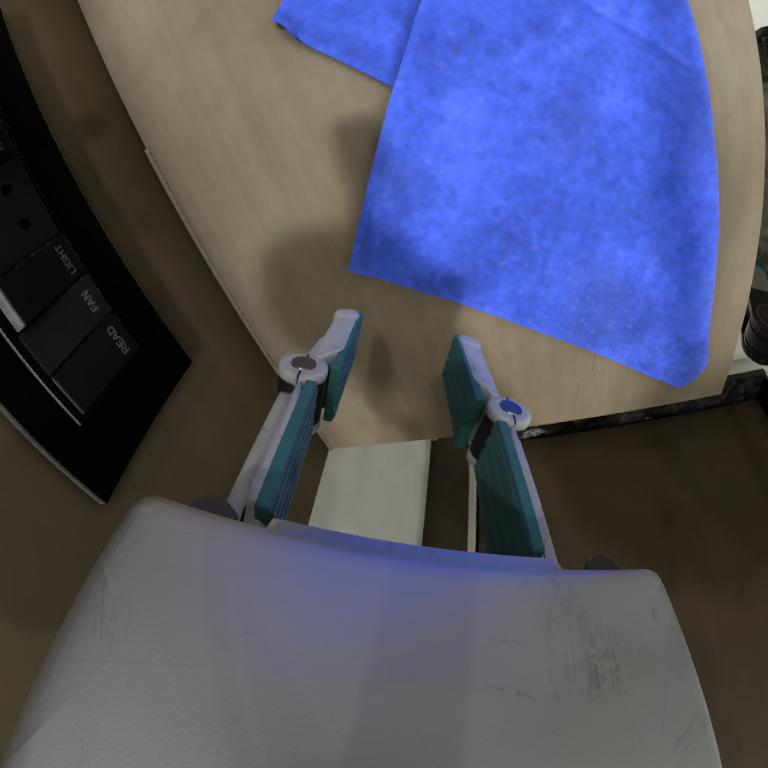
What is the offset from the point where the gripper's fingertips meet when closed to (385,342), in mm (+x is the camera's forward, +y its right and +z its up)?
(93, -8, 19)

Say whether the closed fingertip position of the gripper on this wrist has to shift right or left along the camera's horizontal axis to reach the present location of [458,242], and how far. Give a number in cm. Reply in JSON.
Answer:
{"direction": "right", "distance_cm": 3.3}

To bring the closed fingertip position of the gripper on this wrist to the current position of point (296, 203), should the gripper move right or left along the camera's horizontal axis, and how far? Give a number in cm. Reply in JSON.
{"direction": "left", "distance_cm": 5.9}

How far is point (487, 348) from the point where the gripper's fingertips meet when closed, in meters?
0.105

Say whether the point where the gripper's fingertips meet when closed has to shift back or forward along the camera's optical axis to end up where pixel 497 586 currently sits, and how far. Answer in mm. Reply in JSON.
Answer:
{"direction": "back", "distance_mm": 123}

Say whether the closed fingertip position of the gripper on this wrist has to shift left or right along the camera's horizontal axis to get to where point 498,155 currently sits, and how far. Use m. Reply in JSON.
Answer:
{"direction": "right", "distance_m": 0.048}

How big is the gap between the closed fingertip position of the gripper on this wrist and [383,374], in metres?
0.115

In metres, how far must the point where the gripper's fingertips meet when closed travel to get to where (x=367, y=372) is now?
0.117

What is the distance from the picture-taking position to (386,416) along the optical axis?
1.047 ft

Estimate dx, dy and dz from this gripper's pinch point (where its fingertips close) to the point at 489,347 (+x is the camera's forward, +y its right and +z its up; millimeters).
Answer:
(82, 63, 15)

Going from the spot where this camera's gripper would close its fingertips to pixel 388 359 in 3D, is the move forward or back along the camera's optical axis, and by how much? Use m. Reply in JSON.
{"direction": "forward", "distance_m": 0.103}

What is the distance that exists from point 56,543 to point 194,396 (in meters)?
0.121

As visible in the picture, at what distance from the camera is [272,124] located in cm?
16.8

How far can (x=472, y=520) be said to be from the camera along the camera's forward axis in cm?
66.5

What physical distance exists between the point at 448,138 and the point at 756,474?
0.911m

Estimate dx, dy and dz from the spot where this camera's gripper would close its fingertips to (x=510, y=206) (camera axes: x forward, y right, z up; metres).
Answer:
(0.011, 0.059, 0.085)

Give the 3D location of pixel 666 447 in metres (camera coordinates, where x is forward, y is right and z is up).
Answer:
(0.683, 0.628, -0.141)

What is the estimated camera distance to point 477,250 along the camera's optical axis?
0.205 m

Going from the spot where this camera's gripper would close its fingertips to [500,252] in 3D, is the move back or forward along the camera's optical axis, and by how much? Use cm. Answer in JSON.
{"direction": "forward", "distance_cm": 3.1}

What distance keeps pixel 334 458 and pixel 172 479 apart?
234 mm
